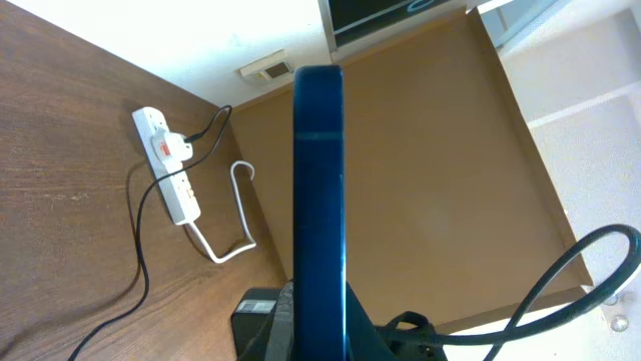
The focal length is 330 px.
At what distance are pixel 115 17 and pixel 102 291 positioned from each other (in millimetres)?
387

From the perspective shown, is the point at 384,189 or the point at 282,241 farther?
the point at 282,241

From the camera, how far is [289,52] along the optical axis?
795 millimetres

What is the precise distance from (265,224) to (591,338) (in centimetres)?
248.9

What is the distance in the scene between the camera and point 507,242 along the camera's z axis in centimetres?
87.6

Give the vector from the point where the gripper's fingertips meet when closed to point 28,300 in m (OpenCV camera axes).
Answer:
(-0.263, 0.074, 0.196)

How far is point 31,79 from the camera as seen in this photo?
0.379 m

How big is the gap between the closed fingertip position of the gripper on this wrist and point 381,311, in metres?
0.911

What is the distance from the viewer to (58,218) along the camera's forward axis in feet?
1.141

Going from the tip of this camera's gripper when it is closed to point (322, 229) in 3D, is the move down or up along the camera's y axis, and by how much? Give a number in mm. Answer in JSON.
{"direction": "up", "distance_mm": 24}

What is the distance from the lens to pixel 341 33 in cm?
92.5

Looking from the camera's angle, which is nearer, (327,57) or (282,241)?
(327,57)

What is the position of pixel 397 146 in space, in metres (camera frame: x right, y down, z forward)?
(0.216, -0.098, 0.928)

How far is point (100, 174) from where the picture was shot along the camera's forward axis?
42.7 cm

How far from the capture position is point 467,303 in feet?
2.910

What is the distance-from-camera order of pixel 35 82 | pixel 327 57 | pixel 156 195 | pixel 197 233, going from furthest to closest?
pixel 327 57 > pixel 197 233 > pixel 156 195 > pixel 35 82

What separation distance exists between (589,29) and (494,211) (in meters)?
1.822

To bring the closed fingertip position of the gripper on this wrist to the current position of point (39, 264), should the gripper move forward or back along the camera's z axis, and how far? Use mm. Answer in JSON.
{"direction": "forward", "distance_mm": 217}

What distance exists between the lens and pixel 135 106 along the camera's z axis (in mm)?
560

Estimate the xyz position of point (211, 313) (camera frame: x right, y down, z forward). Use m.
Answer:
(-0.187, 0.226, 0.554)

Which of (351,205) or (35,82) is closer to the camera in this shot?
(35,82)

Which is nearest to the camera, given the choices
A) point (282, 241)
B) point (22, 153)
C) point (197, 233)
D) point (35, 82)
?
point (22, 153)

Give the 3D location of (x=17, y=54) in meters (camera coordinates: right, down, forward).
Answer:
(-0.350, -0.146, 0.373)

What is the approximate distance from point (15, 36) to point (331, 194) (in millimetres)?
508

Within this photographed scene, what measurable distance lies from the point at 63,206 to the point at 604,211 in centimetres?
266.8

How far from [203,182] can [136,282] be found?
0.311 metres

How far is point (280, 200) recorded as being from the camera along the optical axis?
100.1cm
